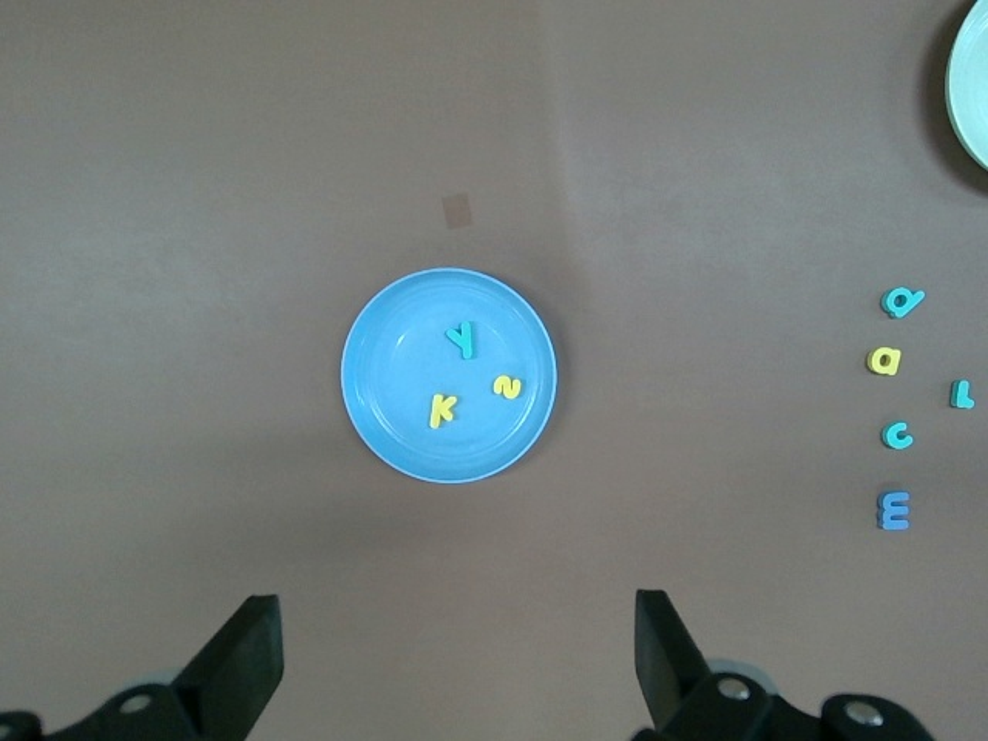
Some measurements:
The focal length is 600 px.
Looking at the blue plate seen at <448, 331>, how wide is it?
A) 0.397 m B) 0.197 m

B

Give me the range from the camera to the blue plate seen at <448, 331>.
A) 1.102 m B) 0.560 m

B

